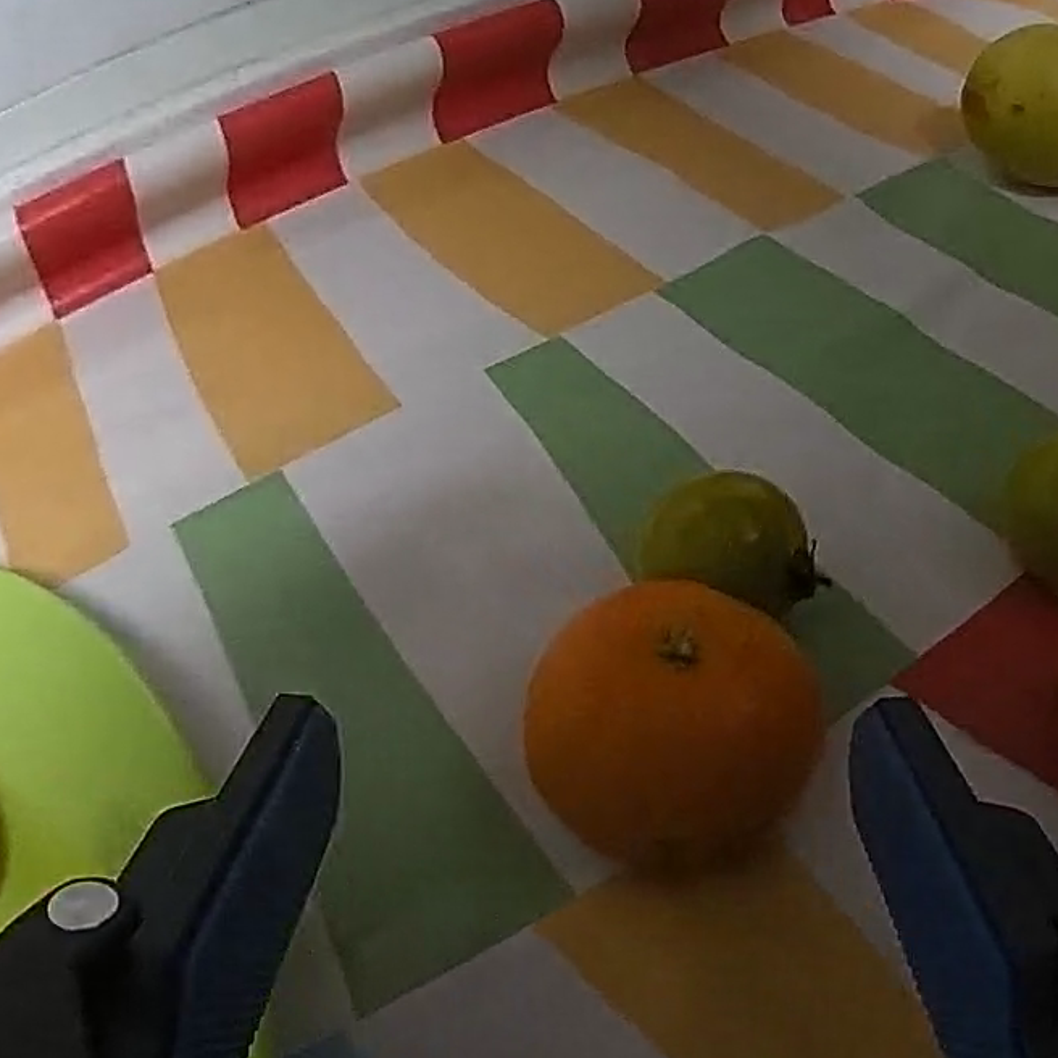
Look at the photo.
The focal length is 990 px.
For a 94 mm opening, is the large orange at 671,705 narrow enough?
Answer: yes
The lime green plate at 89,786 — depth, in millimeters? Just the number.
Answer: 139
